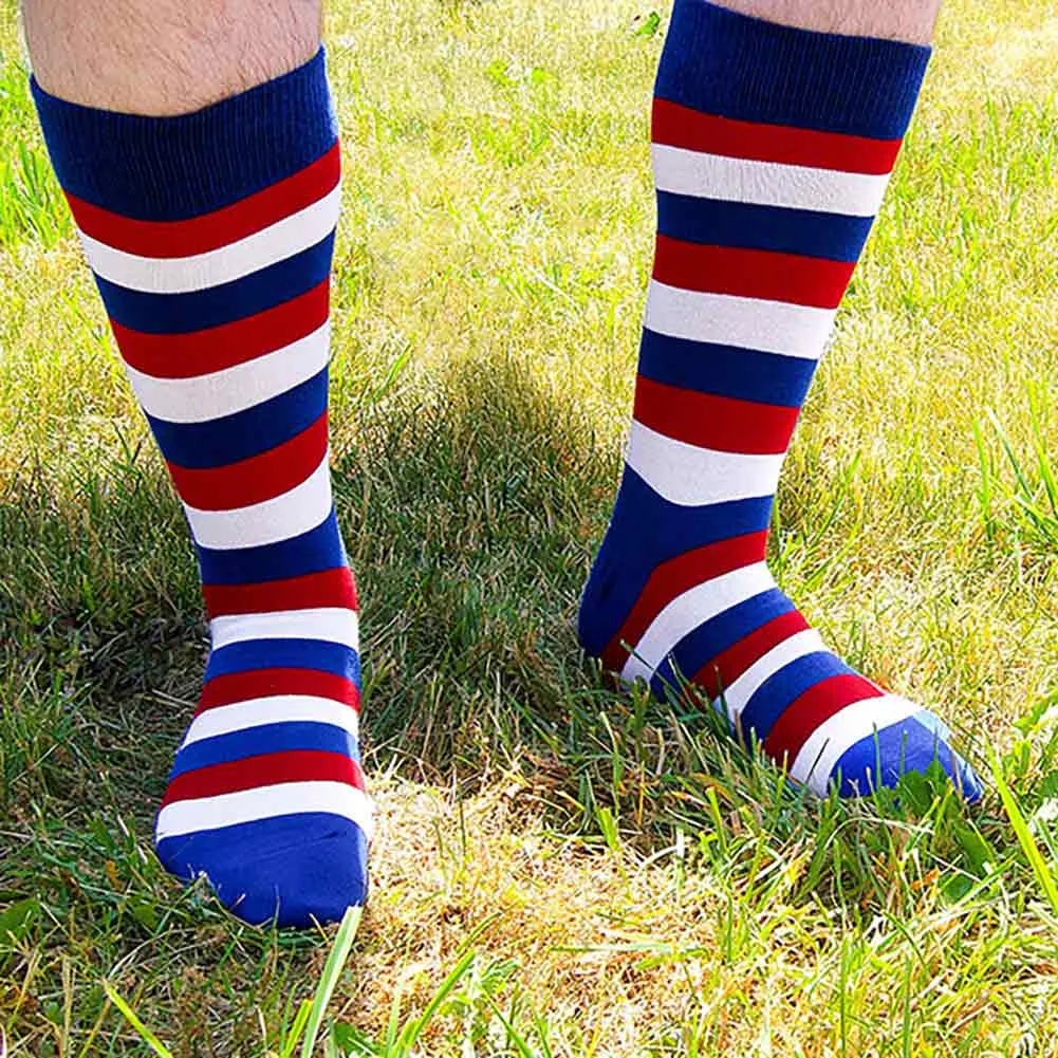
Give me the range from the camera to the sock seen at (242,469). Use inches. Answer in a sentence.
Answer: The camera sees the sock seen at (242,469) at a depth of 39.6 in.
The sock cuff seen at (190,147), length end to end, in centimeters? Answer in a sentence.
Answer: The actual length of the sock cuff seen at (190,147) is close to 12.7 cm.
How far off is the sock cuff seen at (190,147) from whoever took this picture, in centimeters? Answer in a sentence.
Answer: The camera is separated from the sock cuff seen at (190,147) by 92.0 cm.
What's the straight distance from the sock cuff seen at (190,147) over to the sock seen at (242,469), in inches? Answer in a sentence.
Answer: In the real scene, the sock cuff seen at (190,147) and the sock seen at (242,469) are separated by 6.5 in, point to point.
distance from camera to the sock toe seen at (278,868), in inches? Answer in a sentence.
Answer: The sock toe seen at (278,868) appears at a camera distance of 37.1 in.
